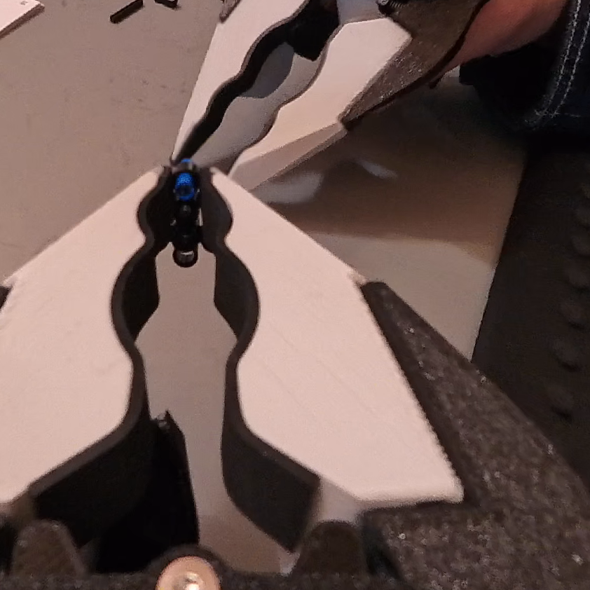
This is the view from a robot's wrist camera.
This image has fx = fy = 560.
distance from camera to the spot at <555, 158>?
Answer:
The spot at <555, 158> sits about 322 mm away.
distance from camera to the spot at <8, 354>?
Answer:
The spot at <8, 354> sits about 77 mm away.
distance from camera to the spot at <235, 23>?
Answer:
The spot at <235, 23> sits about 228 mm away.
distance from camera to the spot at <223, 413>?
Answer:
The spot at <223, 413> sits about 204 mm away.
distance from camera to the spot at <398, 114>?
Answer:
The spot at <398, 114> sits about 335 mm away.
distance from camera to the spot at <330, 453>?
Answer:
The spot at <330, 453> sits about 73 mm away.
